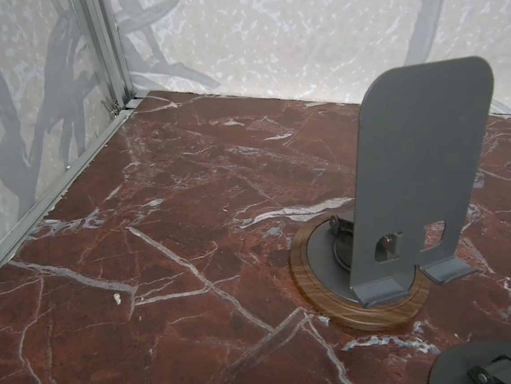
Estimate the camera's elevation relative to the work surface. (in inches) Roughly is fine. 7
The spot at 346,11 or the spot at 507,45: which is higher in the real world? spot at 346,11
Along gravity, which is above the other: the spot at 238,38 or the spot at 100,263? spot at 238,38
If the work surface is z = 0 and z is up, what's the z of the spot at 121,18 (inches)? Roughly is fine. 3
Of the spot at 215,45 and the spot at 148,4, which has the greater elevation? spot at 148,4
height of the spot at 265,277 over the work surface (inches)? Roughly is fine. 0
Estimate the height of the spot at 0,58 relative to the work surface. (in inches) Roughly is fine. 3
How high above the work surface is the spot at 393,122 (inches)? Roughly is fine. 4
